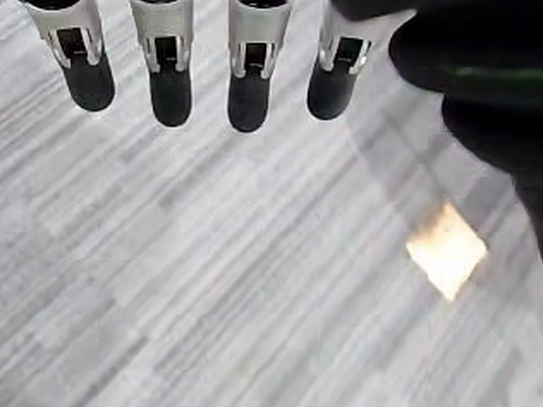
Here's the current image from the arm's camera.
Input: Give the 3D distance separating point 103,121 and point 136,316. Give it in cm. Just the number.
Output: 22.0
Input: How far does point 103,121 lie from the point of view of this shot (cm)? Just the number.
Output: 57.2
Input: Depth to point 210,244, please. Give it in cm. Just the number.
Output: 59.9
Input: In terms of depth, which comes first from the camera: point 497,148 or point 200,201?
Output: point 497,148
